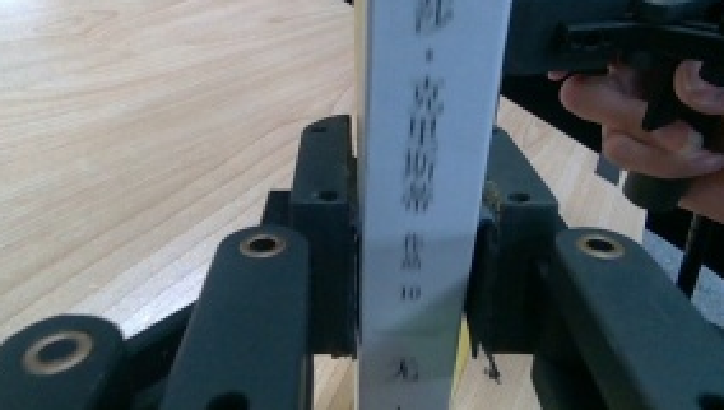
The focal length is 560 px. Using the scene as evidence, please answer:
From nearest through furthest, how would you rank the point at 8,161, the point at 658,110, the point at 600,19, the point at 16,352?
the point at 16,352 < the point at 600,19 < the point at 658,110 < the point at 8,161

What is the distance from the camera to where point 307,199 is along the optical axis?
0.084m

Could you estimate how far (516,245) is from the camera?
82 millimetres

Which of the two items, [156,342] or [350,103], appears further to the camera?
[350,103]

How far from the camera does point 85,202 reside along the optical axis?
9.80 inches

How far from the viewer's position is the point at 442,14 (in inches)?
2.59

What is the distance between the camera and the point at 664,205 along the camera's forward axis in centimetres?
24.8

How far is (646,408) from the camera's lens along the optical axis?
0.053 m

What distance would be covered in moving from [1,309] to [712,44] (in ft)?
0.810

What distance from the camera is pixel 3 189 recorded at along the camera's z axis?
0.238m

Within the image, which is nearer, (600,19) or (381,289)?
(381,289)

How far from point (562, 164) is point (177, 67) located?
292 mm

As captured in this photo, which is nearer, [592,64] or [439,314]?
[439,314]

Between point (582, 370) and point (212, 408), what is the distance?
4.9 cm

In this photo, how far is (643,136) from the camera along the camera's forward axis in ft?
0.720

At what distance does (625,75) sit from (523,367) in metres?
0.143

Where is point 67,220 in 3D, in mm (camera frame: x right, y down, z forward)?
(-127, 6, 239)

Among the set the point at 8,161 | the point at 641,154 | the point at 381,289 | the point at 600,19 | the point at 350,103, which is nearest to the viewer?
the point at 381,289

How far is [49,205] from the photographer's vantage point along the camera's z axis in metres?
0.241

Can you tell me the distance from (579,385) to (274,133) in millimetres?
282

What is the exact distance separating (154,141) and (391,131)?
0.249 m

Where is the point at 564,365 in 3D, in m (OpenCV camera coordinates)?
(0.028, 0.022, 0.079)

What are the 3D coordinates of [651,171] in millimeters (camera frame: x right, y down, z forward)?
(122, -14, 231)
